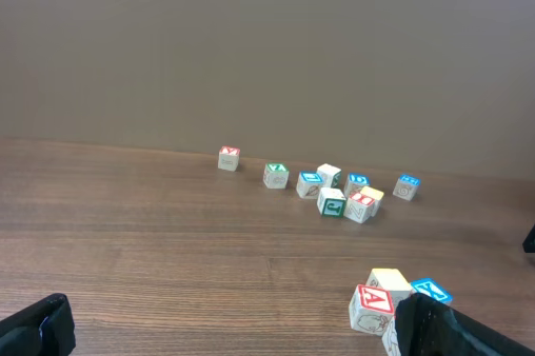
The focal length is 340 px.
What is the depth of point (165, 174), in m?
0.534
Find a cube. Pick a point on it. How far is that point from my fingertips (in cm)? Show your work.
Where the fingertips would meet: pixel (239, 311), depth ~ 9.5 cm
Cube: pixel (370, 309), depth ~ 29.7 cm
Forward = object depth - fingertip depth = 29.7 - 9.5 = 20.2 cm
Right of the fingertips ~ 11.2 cm
Down from the fingertips ~ 7.0 cm
Straight-line distance = sqrt(forward**2 + right**2 + down**2) = sqrt(20.2**2 + 11.2**2 + 7.0**2) = 24.1 cm
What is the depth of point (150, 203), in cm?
45.4
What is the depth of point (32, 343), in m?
0.077
